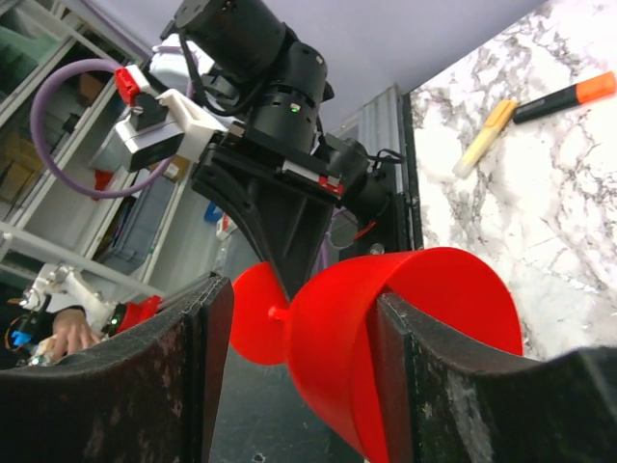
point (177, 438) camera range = 88mm
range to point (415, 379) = 74mm
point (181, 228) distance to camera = 2508mm
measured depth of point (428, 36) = 661mm
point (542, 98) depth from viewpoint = 458mm
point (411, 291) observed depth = 137mm
